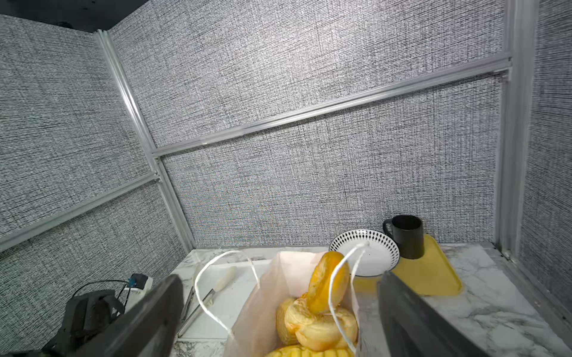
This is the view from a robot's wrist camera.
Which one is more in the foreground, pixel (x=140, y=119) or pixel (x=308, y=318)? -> pixel (x=308, y=318)
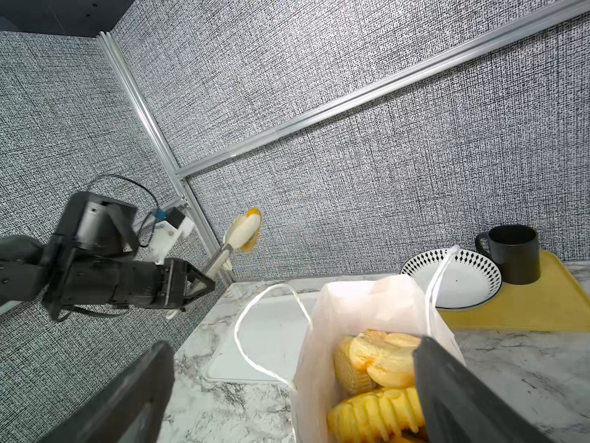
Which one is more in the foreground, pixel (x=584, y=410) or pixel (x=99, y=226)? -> pixel (x=99, y=226)
